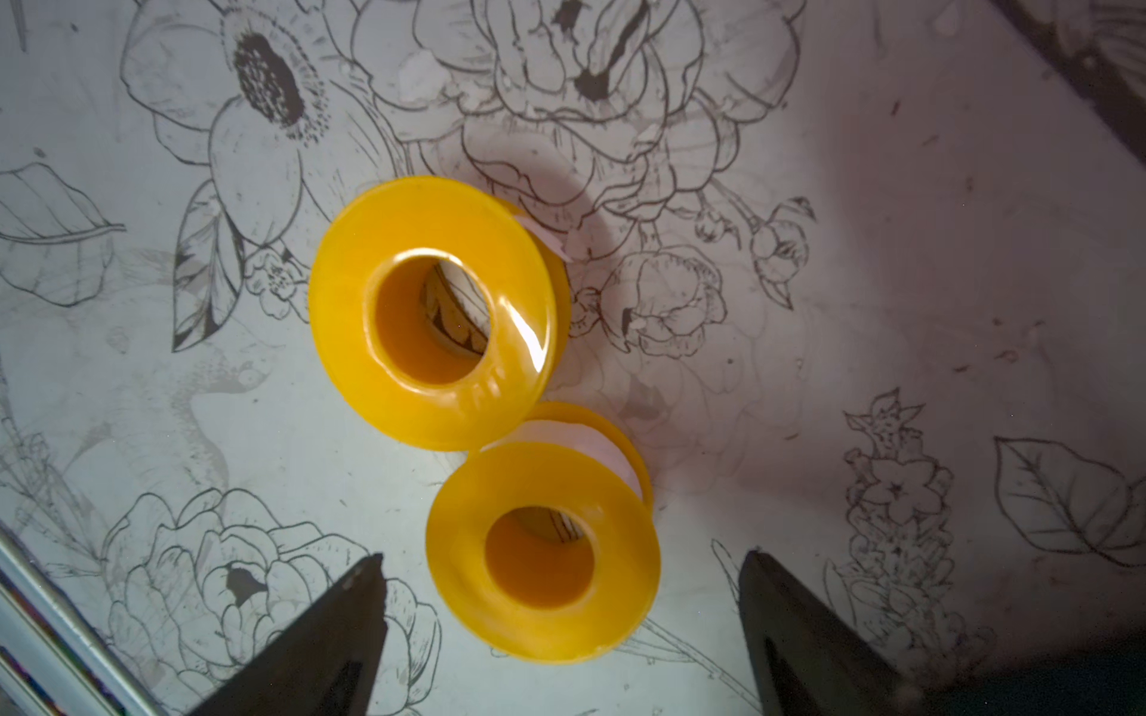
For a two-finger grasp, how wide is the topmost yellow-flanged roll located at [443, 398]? 5.9 centimeters
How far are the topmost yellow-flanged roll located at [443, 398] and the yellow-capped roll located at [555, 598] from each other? 5.6 centimeters
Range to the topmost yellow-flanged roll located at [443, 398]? 9.5 centimeters
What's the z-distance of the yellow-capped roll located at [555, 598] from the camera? 10.3 centimeters
